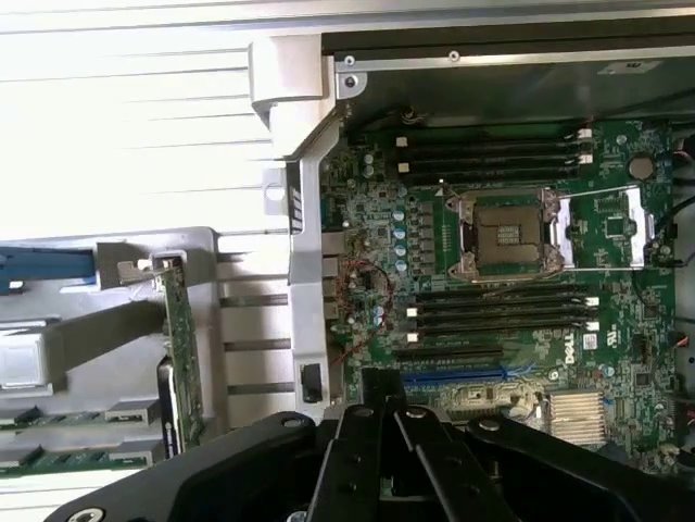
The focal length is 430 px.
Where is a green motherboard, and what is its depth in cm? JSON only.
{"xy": [459, 290], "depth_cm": 36.0}
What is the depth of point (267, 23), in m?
0.372
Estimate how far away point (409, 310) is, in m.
0.345
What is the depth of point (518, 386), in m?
0.367
